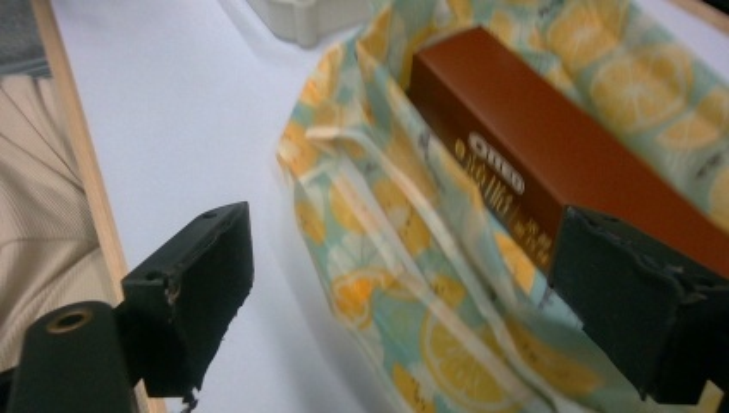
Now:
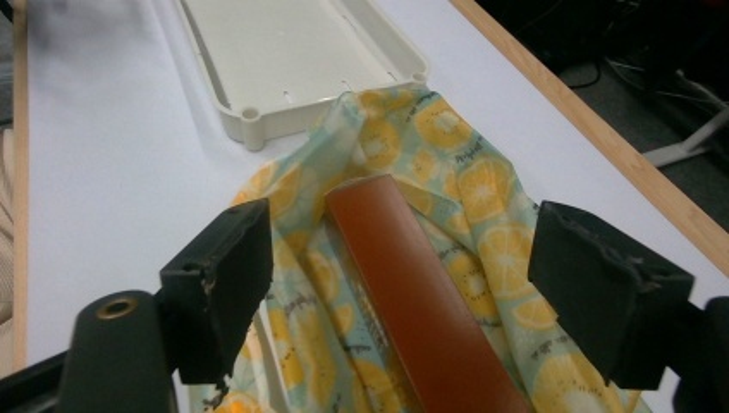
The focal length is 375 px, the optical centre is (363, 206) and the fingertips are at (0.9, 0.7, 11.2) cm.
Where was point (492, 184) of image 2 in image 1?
[595, 22]
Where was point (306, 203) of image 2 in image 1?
[397, 60]
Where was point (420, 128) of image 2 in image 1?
out of view
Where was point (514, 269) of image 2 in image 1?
[648, 95]
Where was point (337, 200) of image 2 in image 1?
[431, 52]
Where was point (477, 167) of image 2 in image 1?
[570, 12]
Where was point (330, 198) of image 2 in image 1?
[422, 52]
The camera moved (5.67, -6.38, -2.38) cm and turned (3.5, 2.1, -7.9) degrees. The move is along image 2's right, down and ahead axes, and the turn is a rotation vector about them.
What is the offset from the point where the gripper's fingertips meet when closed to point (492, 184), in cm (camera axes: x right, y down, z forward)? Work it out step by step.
Match in image 1: (595, 22)
Lens distortion: small
Corrected for the turn = (595, 22) rotated by (-3.5, -2.1, 7.9) degrees = (591, 84)
Shift in y = 84 − 184 = -100 px
Pixels from centre = 84 − 206 = -122 px
Depth = (focal length × move down − pixels from centre × move ahead) / shift = (375 × (-6.38) − (-122) × (-2.38)) / (-100) = (-2392.5 − 290.36) / (-100) = -2682.86 / (-100) = 26.8 cm
Right of the camera = (x − centre x) × depth / focal length = (492 − 363) × 26.8 / 375 = 9.2 cm
Down from the camera = (y − centre y) × depth / focal length = (184 − 206) × 26.8 / 375 = -1.6 cm
From the fingertips = (right, down, depth) − fingertips = (9.2, -1.6, 26.8) − (0.9, 0.7, 11.2) = (8.3, -2.3, 15.6) cm
Is that point where the fingertips would close? no
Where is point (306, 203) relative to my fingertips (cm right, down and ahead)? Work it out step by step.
Match in image 1: (397, 60)
Lens distortion: small
Corrected for the turn = (397, 60) rotated by (-3.5, -2.1, 7.9) degrees = (400, 91)
Shift in y = 91 − 203 = -112 px
Pixels from centre = 91 − 206 = -115 px
Depth = (focal length × move down − pixels from centre × move ahead) / shift = (375 × (-6.38) − (-115) × (-2.38)) / (-112) = (-2392.5 − 273.7) / (-112) = -2666.2 / (-112) = 23.8 cm
Right of the camera = (x − centre x) × depth / focal length = (306 − 363) × 23.8 / 375 = -3.6 cm
Down from the camera = (y − centre y) × depth / focal length = (203 − 206) × 23.8 / 375 = -0.2 cm
From the fingertips = (right, down, depth) − fingertips = (-3.6, -0.2, 23.8) − (0.9, 0.7, 11.2) = (-4.5, -0.9, 12.6) cm
Is that point where the fingertips would close? no
